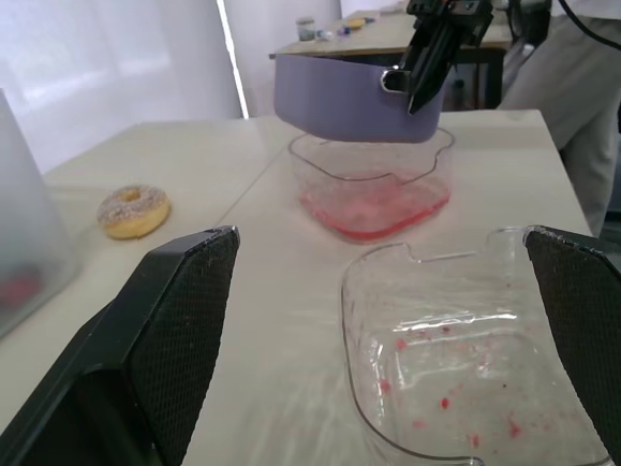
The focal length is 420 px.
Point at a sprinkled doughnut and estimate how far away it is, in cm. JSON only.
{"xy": [134, 210], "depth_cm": 46.8}
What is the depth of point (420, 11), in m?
0.334
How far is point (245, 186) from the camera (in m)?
0.555
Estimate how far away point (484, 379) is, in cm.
27.1
